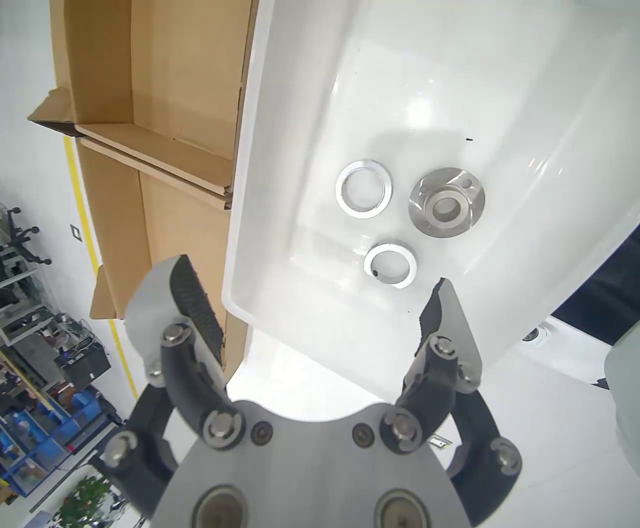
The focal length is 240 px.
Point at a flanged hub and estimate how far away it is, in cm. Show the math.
Pixel: (472, 199)
Edge pixels: (447, 167), (447, 238)
Size in pixels = 238 - 167 = 71 px
True size ≈ 5.6 cm
Depth = focal length * true size / size in pixels = 240 * 5.6 / 71 = 18.9 cm
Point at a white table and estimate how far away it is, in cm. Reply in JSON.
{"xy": [449, 75], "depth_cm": 16.0}
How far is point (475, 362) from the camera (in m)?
0.083
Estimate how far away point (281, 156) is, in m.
0.229
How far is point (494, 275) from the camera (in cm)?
20.7
